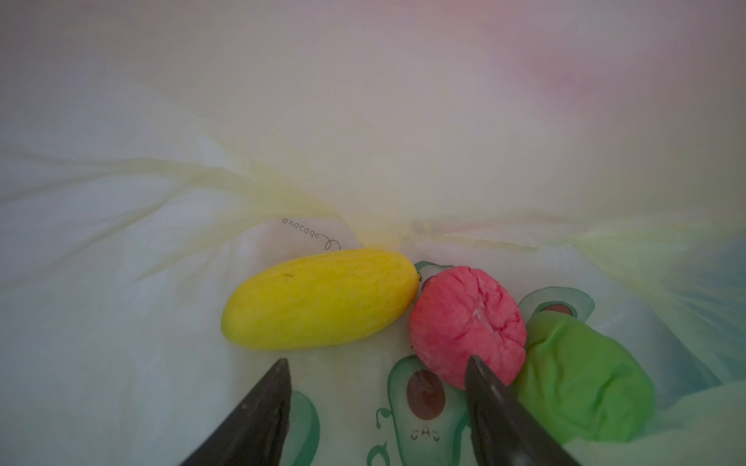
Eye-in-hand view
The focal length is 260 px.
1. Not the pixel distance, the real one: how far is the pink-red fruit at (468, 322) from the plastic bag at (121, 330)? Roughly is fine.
22 centimeters
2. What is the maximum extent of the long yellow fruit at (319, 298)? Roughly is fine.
13 centimeters
